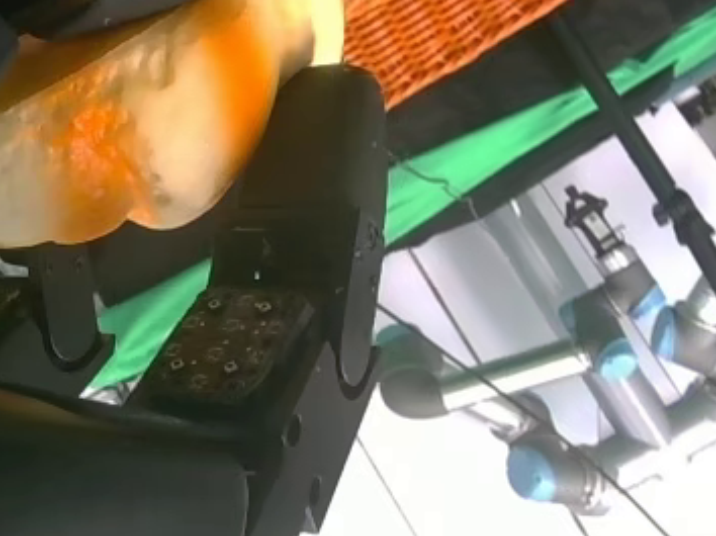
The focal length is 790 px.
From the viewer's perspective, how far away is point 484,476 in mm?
2079

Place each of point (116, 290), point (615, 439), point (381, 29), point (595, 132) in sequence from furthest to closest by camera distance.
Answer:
point (615, 439), point (595, 132), point (116, 290), point (381, 29)

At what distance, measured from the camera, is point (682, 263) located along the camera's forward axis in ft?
6.730

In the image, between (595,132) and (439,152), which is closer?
(439,152)

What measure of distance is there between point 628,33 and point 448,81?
21.1 centimetres

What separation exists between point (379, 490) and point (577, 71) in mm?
1457

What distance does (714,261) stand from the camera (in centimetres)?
89.0

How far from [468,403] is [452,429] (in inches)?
22.67

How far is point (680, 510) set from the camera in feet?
6.744

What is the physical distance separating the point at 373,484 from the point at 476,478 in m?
0.264

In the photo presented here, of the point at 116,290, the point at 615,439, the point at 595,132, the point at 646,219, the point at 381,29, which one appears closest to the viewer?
the point at 381,29

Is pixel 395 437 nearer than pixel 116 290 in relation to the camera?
No

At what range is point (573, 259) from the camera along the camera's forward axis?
166.0 centimetres

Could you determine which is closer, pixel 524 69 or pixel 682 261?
pixel 524 69

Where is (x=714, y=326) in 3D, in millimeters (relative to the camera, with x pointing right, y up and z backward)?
(733, -120, -1726)

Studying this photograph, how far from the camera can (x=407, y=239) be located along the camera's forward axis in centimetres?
133.9

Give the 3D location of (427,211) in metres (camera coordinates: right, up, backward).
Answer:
(0.095, 0.080, -1.125)

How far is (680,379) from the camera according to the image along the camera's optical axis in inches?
72.30

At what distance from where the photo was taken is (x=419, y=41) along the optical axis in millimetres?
444

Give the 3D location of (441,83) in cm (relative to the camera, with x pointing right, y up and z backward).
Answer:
(9.3, 20.9, -90.2)

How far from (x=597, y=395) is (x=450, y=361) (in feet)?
1.262

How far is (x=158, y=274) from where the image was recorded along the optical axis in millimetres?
879

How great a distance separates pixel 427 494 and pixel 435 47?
5.927 ft
